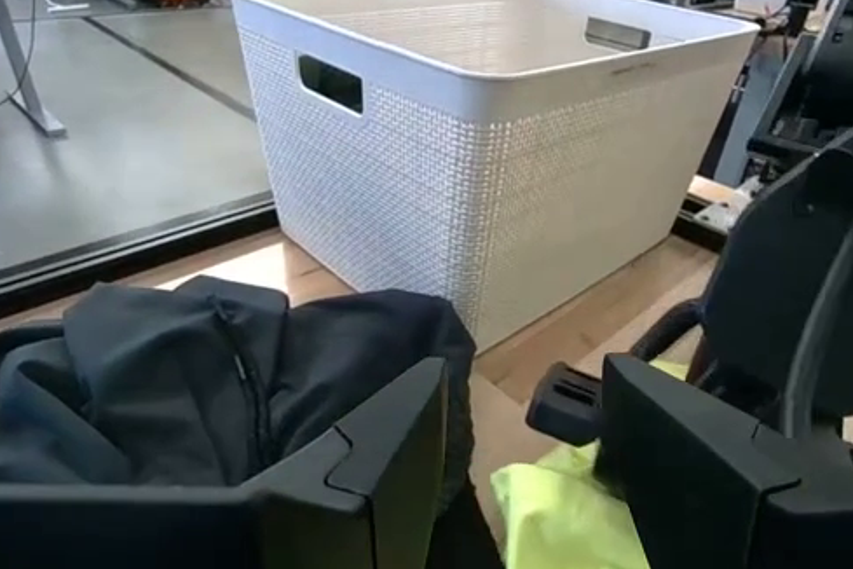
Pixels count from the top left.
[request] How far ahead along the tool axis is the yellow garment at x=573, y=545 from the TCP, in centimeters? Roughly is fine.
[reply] To be level with the yellow garment at x=573, y=545, the gripper must still advance 5 centimeters.
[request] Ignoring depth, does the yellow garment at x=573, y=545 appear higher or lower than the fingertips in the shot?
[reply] In the shot, the yellow garment at x=573, y=545 appears lower than the fingertips.
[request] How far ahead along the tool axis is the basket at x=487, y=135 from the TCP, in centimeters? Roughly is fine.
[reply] To be level with the basket at x=487, y=135, the gripper must still advance 23 centimeters.
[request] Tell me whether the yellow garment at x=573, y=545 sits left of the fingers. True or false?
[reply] false
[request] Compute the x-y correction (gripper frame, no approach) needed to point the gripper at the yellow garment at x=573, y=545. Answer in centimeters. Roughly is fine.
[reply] To center the yellow garment at x=573, y=545 on the tool axis, the gripper moves 3 centimeters right and 9 centimeters down.
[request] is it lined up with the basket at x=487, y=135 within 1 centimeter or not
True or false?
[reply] false
